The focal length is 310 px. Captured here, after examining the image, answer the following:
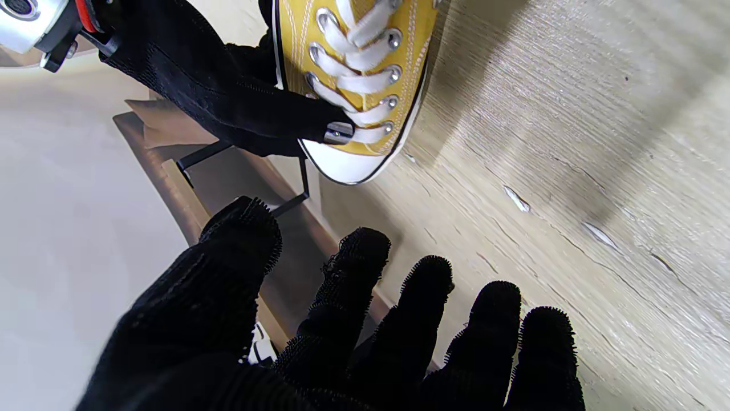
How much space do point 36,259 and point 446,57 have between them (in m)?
0.69

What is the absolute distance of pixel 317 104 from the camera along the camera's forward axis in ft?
0.55

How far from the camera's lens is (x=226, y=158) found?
67.5cm

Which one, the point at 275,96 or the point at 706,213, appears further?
the point at 275,96

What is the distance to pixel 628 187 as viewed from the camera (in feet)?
0.42

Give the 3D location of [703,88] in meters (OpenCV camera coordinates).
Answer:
(0.109, -0.041, 0.096)

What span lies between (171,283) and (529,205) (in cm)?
17.7

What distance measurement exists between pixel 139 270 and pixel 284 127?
50.4 centimetres

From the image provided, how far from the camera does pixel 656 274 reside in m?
0.14

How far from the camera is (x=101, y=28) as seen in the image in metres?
0.15

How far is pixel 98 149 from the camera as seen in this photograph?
0.62 meters

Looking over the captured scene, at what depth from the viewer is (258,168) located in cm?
67.2

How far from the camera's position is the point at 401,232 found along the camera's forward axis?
331 millimetres

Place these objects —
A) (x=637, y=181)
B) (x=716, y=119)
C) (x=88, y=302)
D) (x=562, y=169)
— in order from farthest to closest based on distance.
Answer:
(x=88, y=302) → (x=562, y=169) → (x=637, y=181) → (x=716, y=119)

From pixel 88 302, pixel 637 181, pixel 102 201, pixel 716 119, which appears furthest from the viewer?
pixel 102 201

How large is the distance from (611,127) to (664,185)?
29mm

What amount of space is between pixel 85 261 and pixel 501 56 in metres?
0.66

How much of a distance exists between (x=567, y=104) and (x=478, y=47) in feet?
0.16

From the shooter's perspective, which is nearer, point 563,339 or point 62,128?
point 563,339

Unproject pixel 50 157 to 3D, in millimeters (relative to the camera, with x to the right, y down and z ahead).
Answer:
(-594, -118, 595)

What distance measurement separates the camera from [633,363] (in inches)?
6.88

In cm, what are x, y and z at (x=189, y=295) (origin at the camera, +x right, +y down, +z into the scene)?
(-3.3, 1.5, 6.2)

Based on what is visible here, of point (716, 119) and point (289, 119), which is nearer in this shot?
point (716, 119)
